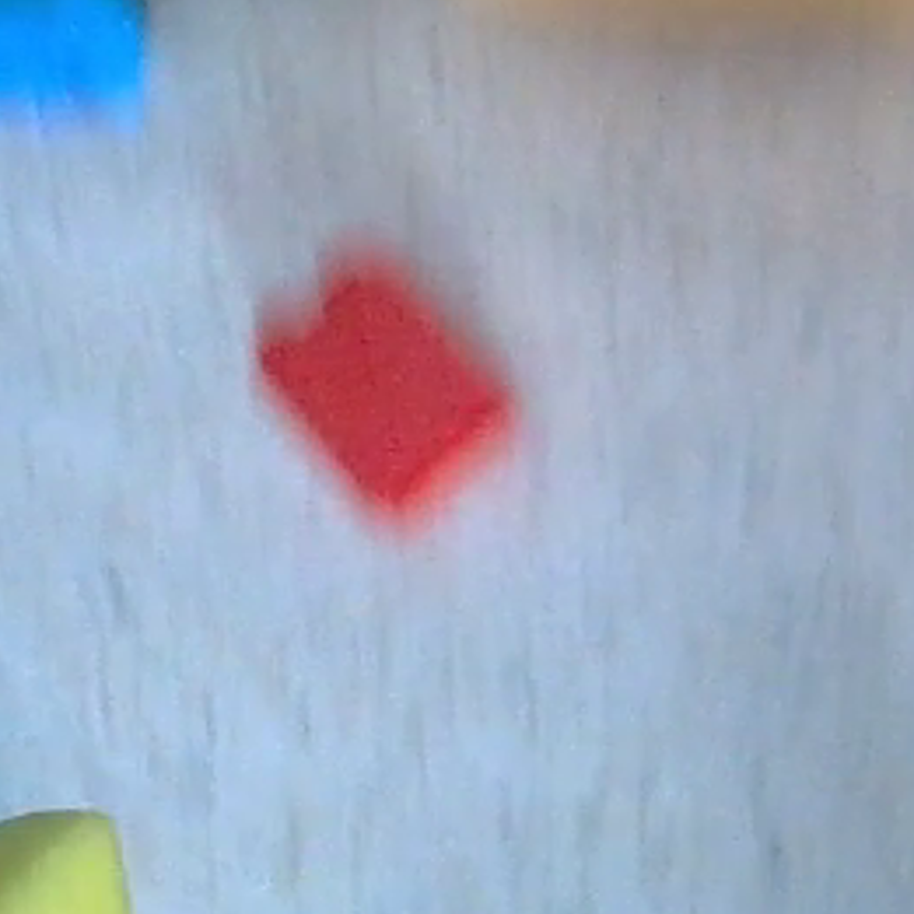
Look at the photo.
- To pick up the red lego at pixel (386, 386), how wide is it across, in centimetres?
- 4.3 cm
